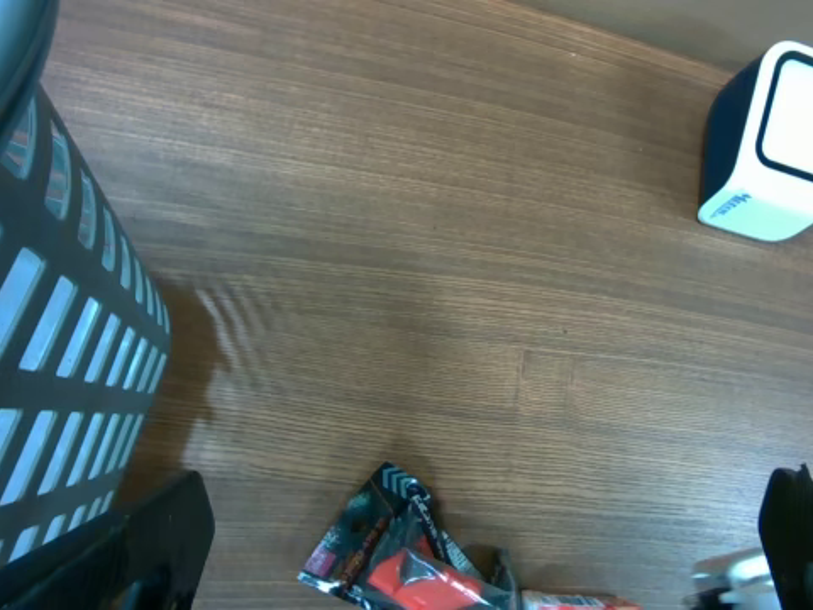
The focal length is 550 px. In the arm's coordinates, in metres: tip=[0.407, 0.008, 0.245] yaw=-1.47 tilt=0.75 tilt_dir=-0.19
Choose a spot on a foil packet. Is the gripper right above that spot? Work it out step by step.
Foil packet: pixel (395, 543)
Where the gripper would land: (380, 463)
Gap right in the picture ≈ 0.010 m
Gap up in the picture ≈ -0.044 m
Picture right, in the arm's axes = (cos(yaw), sin(yaw)) = (cos(-1.47), sin(-1.47)) = (0.101, -0.995)
Picture up, in the arm's axes = (-sin(yaw), cos(yaw)) = (0.995, 0.101)
Move = gap right · picture right + gap up · picture up = 0.010 · (0.101, -0.995) + (-0.044) · (0.995, 0.101) = (-0.043, -0.014) m
Target = tip + move = (0.407, 0.008) + (-0.043, -0.014) = (0.364, -0.006) m
Length of the move = √((-0.043)² + (-0.014)²) = 0.045 m
Lined up (within 0.02 m)? 0.045 ≥ 0.02, so no
